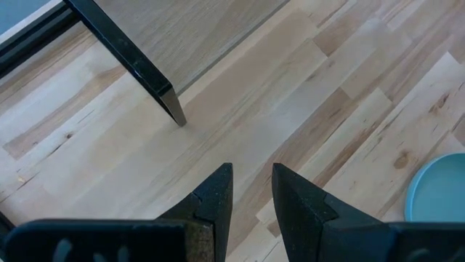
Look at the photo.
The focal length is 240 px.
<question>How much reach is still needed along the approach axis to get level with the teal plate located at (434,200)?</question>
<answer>21.3 cm</answer>
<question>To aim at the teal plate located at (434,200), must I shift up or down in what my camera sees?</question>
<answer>Down</answer>
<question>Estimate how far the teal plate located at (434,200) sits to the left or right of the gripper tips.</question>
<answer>Right 30.4 cm</answer>
